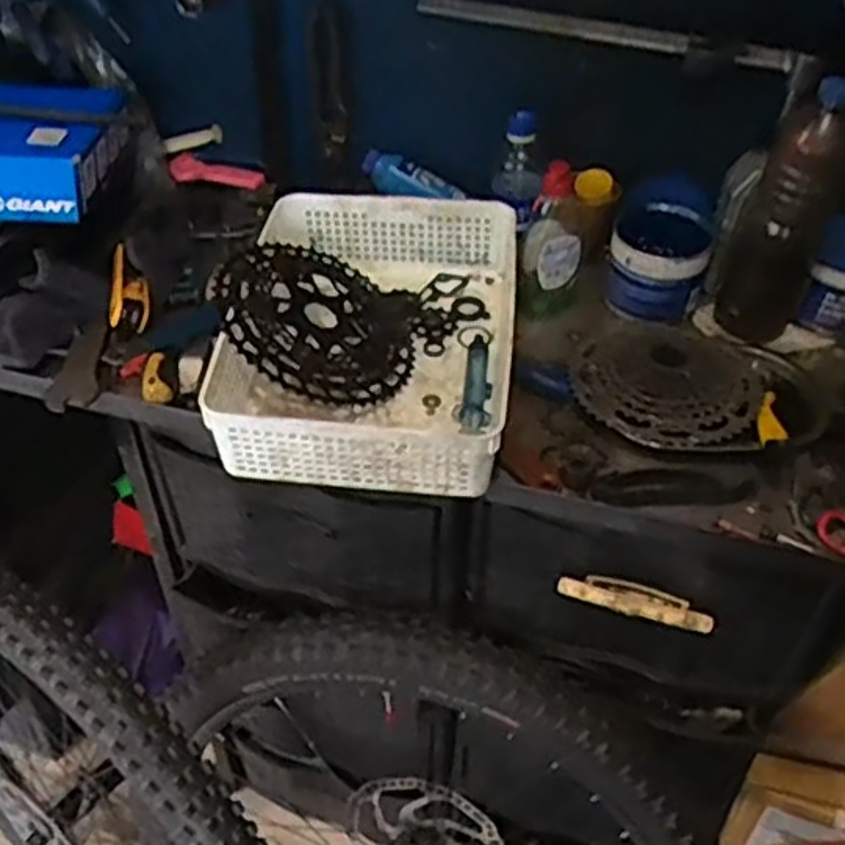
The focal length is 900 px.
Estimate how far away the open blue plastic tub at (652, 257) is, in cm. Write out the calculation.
Edges: (661, 175), (661, 321)
Actual span: about 16.0 cm
Apparent span = 321 - 175 = 146 px
Depth = focal length * actual span / apparent span = 900 * 16.0 / 146 = 98.6 cm
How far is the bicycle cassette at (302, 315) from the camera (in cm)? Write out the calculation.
Edges: (214, 279), (412, 373)
Actual span: about 20.8 cm
Apparent span = sqrt((412 - 214)^2 + (373 - 279)^2) = 219 px
Depth = focal length * actual span / apparent span = 900 * 20.8 / 219 = 85.5 cm
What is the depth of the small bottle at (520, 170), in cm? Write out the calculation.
Edges: (527, 110), (519, 231)
Actual span: about 13.6 cm
Apparent span = sqrt((527 - 519)^2 + (231 - 110)^2) = 121 px
Depth = focal length * actual span / apparent span = 900 * 13.6 / 121 = 101.2 cm
